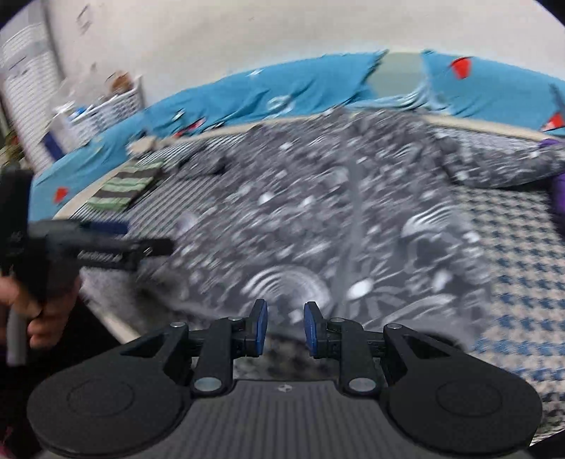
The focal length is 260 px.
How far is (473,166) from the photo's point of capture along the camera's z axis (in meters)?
0.290

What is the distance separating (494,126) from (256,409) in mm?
657

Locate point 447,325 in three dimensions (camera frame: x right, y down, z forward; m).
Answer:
(0.108, 0.054, 0.143)

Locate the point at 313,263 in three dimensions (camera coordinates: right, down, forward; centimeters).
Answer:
(2.5, 1.7, 23.0)

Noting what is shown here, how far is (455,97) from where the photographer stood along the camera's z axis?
0.428 m

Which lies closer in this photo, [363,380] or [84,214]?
[363,380]

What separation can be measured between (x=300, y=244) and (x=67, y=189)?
0.816m

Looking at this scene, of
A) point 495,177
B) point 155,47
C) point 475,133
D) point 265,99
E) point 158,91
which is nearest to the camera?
point 495,177

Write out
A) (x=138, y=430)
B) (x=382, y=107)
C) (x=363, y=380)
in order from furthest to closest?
1. (x=382, y=107)
2. (x=363, y=380)
3. (x=138, y=430)

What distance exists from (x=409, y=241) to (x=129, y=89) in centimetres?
122.5

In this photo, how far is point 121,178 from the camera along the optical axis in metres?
0.579

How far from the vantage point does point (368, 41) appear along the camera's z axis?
0.505 metres

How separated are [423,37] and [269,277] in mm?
684

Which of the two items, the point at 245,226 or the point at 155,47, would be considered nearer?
the point at 245,226

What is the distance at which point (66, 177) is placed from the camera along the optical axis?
0.607m

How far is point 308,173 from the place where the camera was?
1.146 feet

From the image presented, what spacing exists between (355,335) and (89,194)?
0.869 m

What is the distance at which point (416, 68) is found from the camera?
44.7 centimetres

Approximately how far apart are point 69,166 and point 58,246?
0.751 meters

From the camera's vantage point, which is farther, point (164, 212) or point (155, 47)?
point (155, 47)

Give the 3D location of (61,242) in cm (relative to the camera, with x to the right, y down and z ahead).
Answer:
(-16.3, -0.2, 14.1)

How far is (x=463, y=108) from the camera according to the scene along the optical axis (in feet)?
1.416

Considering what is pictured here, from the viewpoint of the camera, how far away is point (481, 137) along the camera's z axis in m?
0.387
